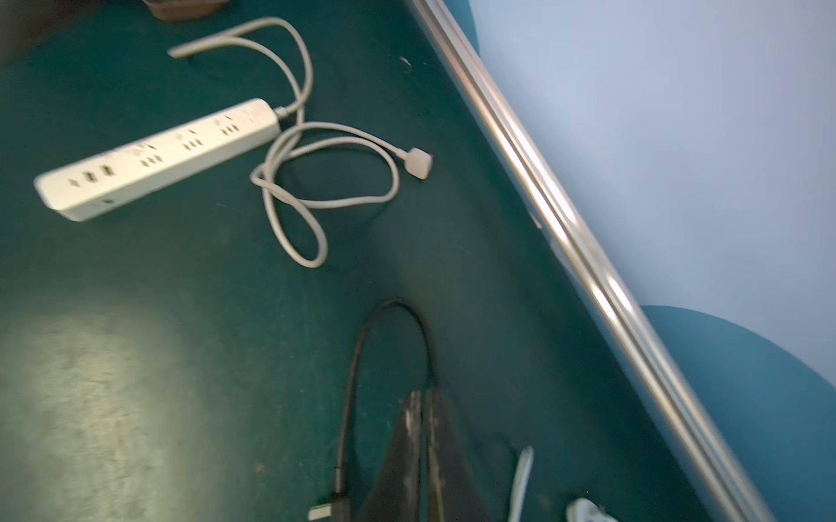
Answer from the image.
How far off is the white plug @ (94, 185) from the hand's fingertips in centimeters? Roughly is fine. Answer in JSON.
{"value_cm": 39}
